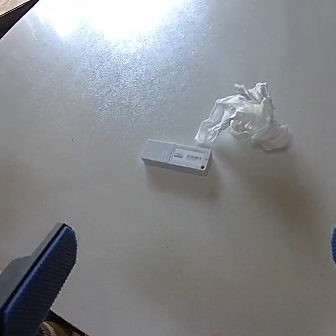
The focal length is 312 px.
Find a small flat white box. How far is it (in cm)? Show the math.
Position in the image: (177, 156)
Edge pixels: (142, 150), (210, 162)
Apparent size = sqrt((210 - 142)**2 + (162 - 150)**2) = 69 px
Physical size ~ 5.9 cm
Distance from the camera = focal length * physical size / apparent size = 312 * 5.9 / 69 = 26.7 cm
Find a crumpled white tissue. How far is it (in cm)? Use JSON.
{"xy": [246, 117], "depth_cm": 24.3}
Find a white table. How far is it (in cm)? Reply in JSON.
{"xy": [302, 216], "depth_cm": 21.9}
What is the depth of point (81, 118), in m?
0.30
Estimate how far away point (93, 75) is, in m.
0.34
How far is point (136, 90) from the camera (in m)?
0.31
